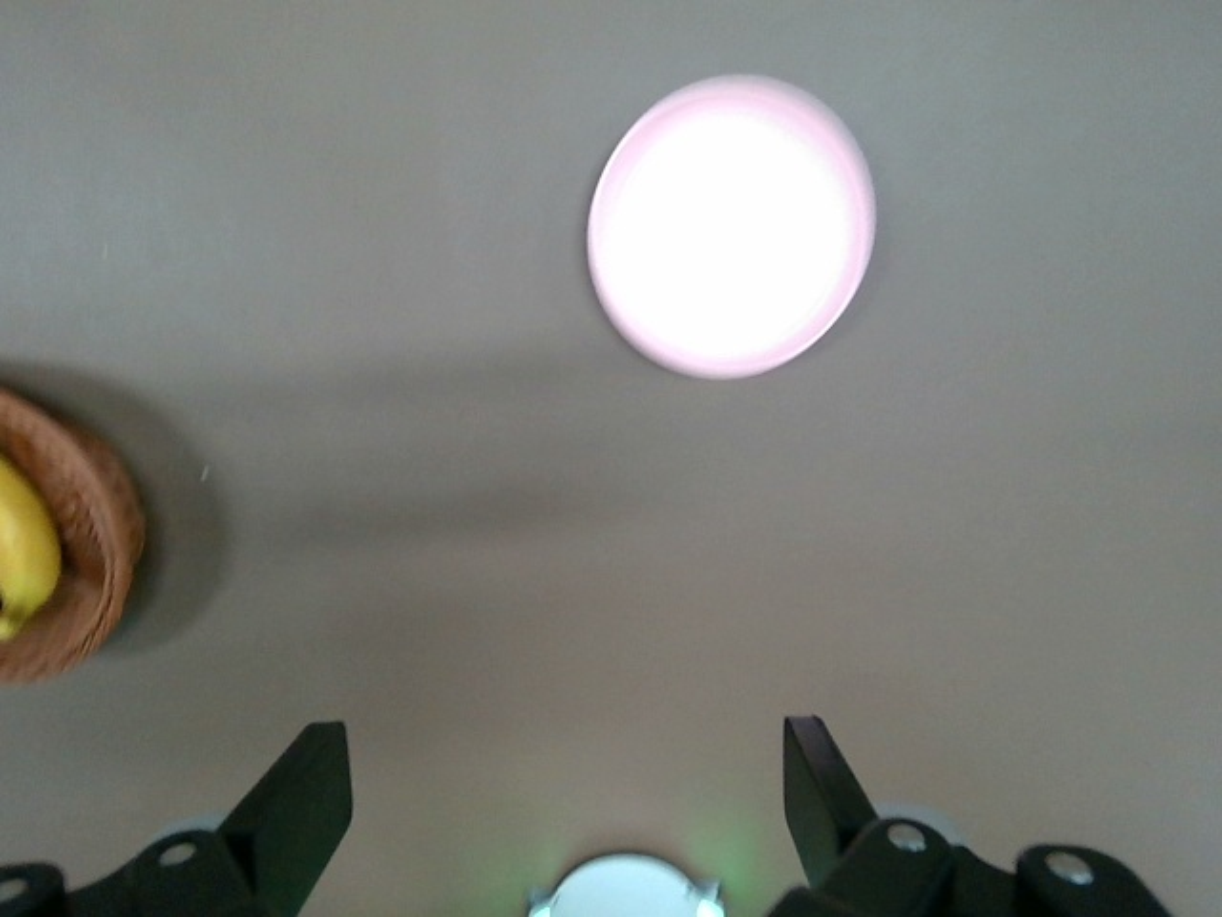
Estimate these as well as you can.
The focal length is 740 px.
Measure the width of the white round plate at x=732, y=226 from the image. 19.7 cm
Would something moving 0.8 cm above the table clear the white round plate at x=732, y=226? no
